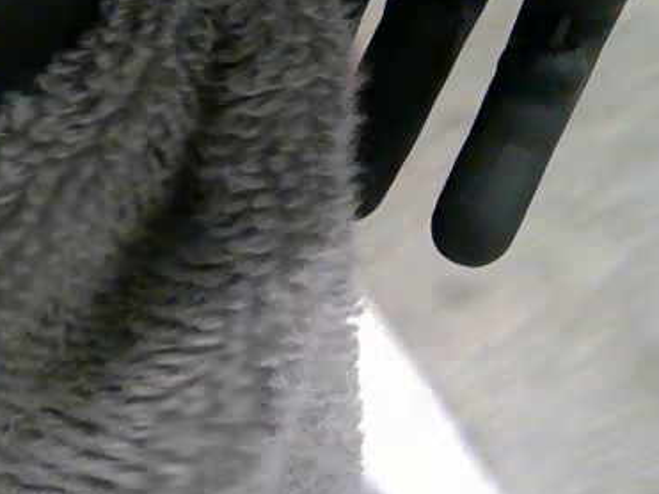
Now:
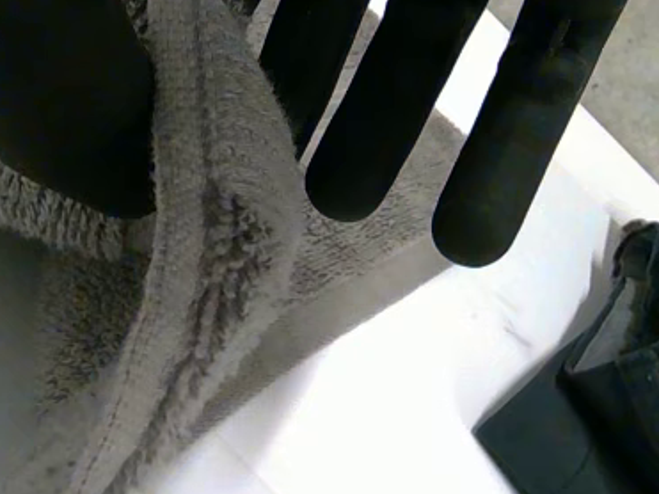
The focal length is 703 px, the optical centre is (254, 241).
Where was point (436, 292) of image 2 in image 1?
out of view
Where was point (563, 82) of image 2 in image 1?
on the gripper
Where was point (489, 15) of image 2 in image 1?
[444, 423]
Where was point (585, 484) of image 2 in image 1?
out of view
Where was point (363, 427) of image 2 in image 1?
out of view
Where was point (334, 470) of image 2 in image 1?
out of view
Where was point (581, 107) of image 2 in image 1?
out of view
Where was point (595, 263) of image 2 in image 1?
out of view
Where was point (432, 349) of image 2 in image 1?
out of view
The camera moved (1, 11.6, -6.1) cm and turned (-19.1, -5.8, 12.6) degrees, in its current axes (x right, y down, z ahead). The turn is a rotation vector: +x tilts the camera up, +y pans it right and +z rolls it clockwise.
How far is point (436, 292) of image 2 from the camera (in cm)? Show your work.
Same point in image 1: out of view, so can't triangulate
Estimated depth ~ 29.0 cm
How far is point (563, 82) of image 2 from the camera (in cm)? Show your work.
Same point in image 1: it moves with the camera, so can't triangulate
Estimated depth ~ 11.7 cm
